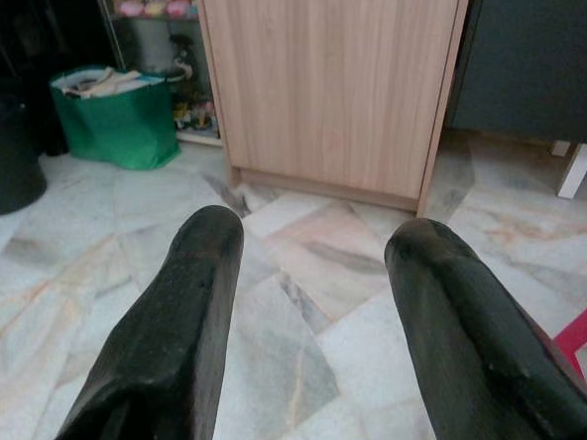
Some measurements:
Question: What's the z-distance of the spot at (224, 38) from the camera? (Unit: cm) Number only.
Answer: 96.1

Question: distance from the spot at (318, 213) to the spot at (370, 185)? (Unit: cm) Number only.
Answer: 17.4

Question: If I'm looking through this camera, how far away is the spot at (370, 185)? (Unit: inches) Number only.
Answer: 42.5

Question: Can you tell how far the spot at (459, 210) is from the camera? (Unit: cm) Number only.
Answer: 115.2

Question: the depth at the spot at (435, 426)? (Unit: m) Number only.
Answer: 0.079

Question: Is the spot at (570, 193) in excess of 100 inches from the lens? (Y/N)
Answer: N

